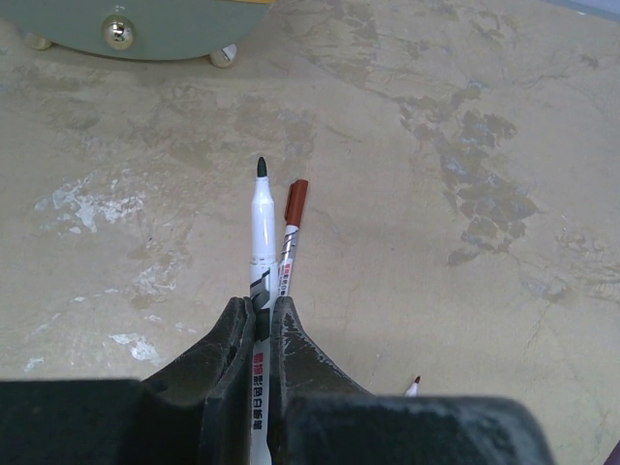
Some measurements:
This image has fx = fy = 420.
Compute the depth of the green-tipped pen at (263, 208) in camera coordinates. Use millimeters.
Close to 141 mm.
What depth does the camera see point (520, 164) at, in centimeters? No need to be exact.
42 cm from the camera.
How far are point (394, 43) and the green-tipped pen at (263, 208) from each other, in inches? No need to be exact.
Roughly 14 in.
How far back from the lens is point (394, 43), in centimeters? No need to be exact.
Close to 43 cm.
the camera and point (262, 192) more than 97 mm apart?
yes
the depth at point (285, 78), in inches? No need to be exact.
Depth: 15 in.
